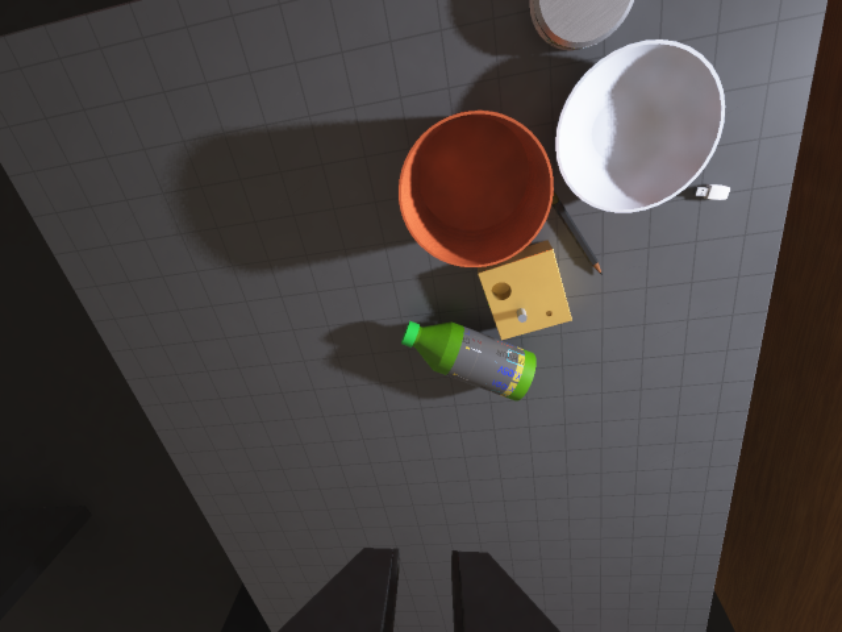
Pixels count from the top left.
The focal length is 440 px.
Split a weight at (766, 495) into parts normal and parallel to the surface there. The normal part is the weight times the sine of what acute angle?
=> 0 degrees
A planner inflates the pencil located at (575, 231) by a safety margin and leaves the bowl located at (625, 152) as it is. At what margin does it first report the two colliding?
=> 2.9 cm
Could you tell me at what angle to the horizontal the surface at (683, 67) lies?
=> 59 degrees
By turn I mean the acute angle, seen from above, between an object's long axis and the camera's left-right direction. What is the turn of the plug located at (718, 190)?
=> 3 degrees
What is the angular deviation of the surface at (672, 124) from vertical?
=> 52 degrees
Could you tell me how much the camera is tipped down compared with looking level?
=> 62 degrees
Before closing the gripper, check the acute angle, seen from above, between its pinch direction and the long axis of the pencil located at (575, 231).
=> 52 degrees
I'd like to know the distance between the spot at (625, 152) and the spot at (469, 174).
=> 16.0 cm
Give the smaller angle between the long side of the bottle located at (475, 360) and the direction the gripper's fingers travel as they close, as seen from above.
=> 20 degrees
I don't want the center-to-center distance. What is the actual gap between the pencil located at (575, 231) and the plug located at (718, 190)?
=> 11.3 cm
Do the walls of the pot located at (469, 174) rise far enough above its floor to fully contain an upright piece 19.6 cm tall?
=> No
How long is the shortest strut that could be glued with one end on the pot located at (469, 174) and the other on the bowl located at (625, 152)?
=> 1.6 cm
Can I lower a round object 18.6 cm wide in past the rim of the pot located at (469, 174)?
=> No
